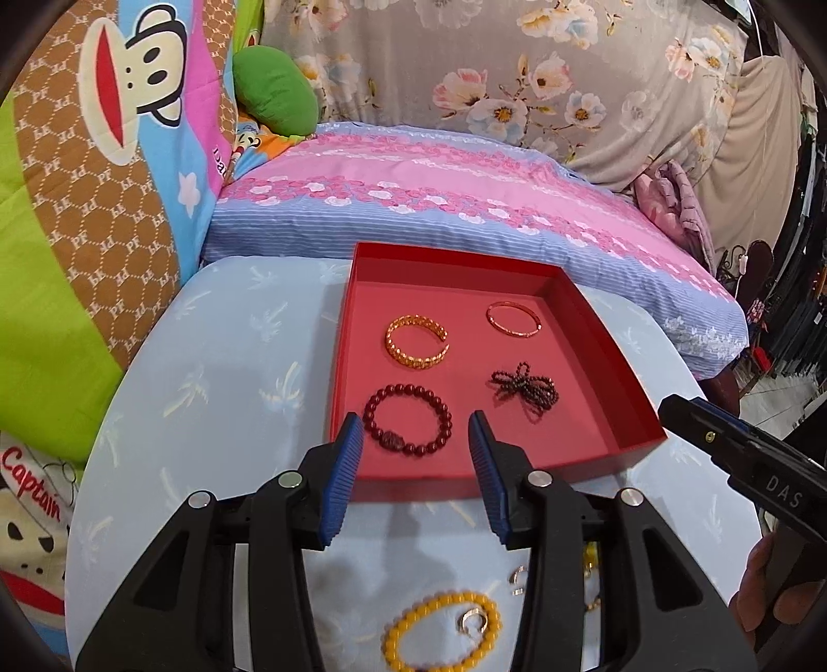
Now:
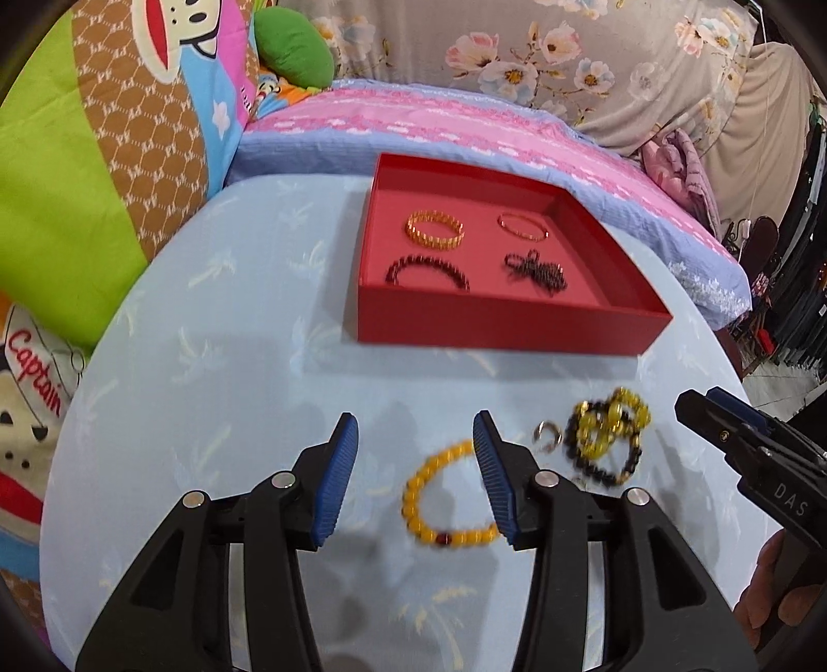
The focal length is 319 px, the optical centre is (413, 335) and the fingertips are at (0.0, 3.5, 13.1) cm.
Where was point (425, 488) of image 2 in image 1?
[404, 638]
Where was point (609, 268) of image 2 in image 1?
[602, 365]
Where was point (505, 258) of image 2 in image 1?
[492, 375]
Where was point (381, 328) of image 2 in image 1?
[360, 484]
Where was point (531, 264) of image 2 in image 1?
[520, 382]
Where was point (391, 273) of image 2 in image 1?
[368, 412]
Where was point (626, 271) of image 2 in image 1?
[620, 374]
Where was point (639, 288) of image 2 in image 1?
[634, 396]
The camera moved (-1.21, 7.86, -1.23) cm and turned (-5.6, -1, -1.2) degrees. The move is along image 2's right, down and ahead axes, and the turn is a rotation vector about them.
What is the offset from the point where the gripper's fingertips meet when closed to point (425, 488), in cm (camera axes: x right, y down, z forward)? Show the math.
Match in image 1: (404, 638)
Lens distortion: too large to triangulate
Depth by eye: about 14.5 cm
Right of the camera: about 0.6 cm
Down from the camera: about 7.6 cm
From the fingertips = (right, down, depth) - fingertips = (0.6, 7.6, 14.5) - (0.0, 3.5, 13.1) = (0.6, 4.1, 1.4) cm
Between the fingers? no
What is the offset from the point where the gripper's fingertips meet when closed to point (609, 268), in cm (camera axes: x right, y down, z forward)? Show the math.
Match in image 1: (602, 365)
Lens distortion: too large to triangulate
Depth by eye: about 27.0 cm
Right of the camera: about 19.6 cm
Down from the camera: about -6.7 cm
From the fingertips = (right, down, depth) - fingertips = (19.6, -6.7, 27.0) - (0.0, 3.5, 13.1) = (19.6, -10.2, 13.9) cm
Between the fingers? no
